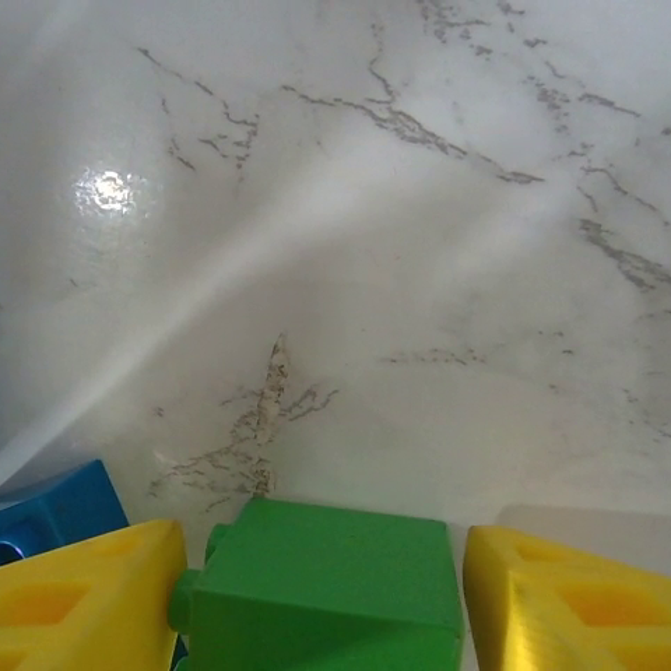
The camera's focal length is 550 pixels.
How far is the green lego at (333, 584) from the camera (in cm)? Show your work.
True span ≈ 4.4 cm
Edge pixels: (176, 584), (456, 584)
Apparent span = 456 - 176 = 280 px
Depth = focal length × true span / apparent span = 550 × 4.4 / 280 = 8.6 cm
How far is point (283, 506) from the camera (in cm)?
10.4
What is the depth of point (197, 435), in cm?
10.8
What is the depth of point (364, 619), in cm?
7.4
